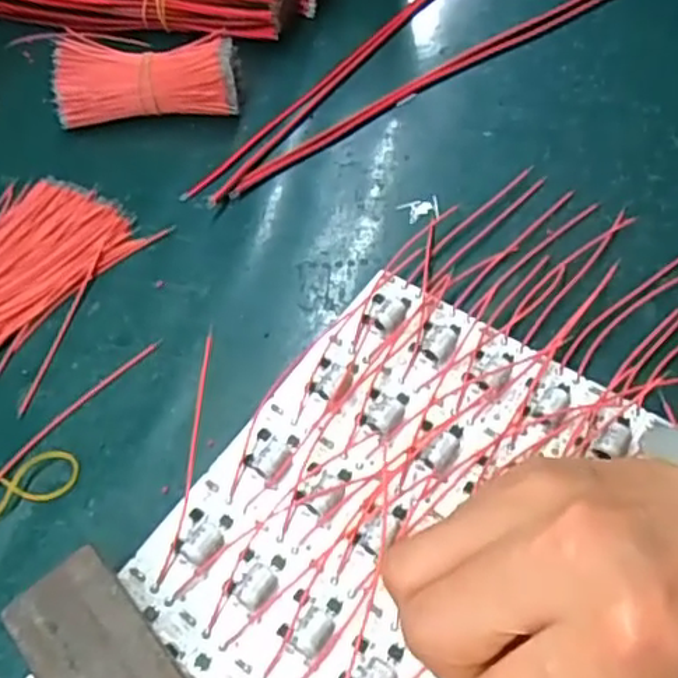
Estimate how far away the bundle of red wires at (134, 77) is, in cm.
43.6
